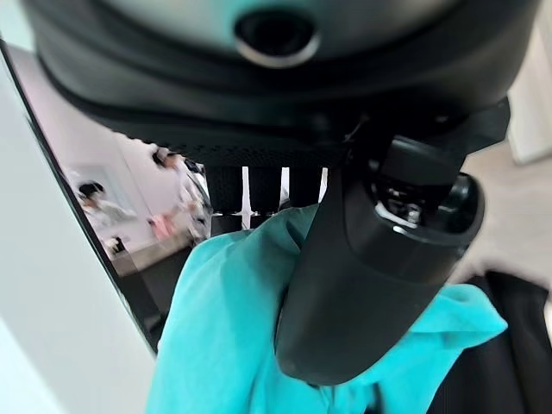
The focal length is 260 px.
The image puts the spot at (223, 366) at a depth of 7.7 cm.
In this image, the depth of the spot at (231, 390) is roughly 7.6 cm.
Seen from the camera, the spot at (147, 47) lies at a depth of 4.1 cm.
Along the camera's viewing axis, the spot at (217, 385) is 7.6 cm out.
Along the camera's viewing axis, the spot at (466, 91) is 5.0 cm out.
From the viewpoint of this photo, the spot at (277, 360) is 8.1 cm away.
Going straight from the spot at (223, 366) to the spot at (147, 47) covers 7.9 cm.
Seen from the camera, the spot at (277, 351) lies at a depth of 8.0 cm.
